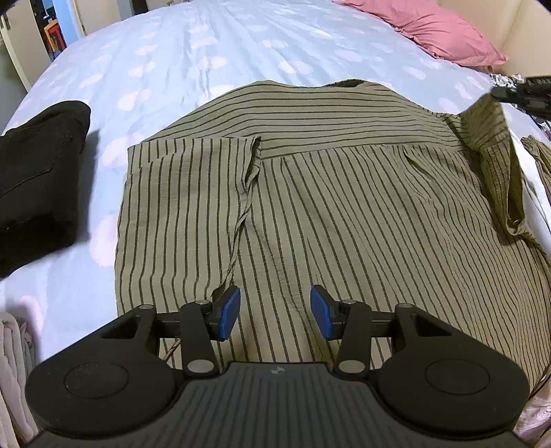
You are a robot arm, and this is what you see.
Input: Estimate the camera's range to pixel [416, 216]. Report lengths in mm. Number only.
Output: 274
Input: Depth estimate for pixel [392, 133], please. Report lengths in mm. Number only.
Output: 334
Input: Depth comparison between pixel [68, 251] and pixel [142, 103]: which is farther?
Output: pixel [142, 103]
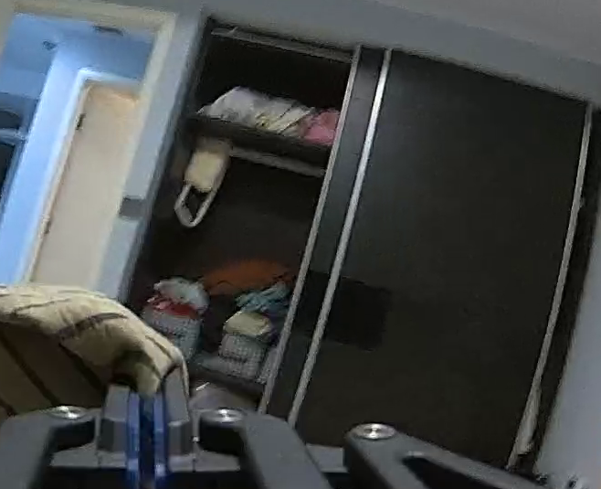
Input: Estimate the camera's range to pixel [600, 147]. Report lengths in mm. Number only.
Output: 2769
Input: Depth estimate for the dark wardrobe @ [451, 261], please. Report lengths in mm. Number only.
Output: 2677
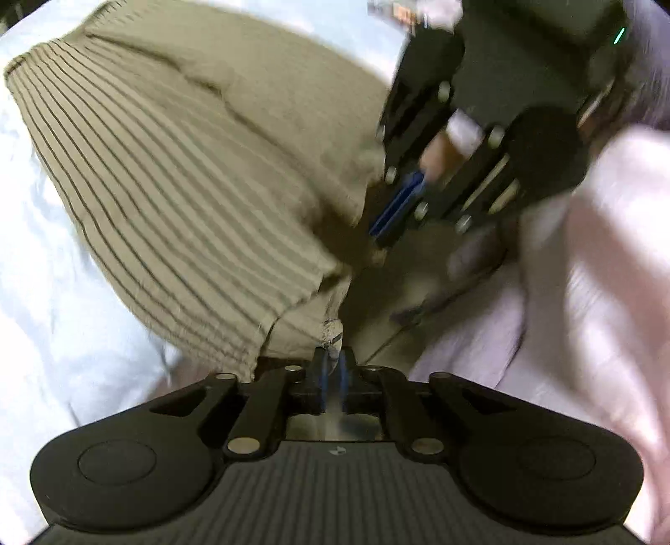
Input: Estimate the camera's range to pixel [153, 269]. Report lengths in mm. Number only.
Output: 183
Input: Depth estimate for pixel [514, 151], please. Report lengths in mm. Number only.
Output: 139
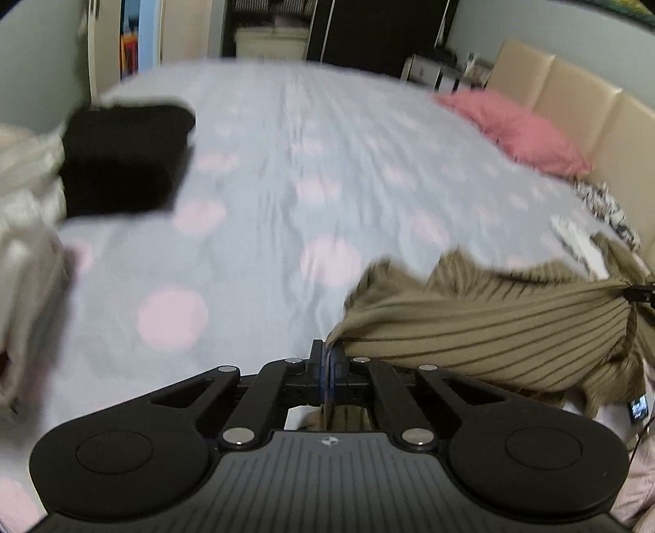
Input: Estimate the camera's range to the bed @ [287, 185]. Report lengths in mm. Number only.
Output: 442
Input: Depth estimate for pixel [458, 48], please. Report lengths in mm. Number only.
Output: 1782
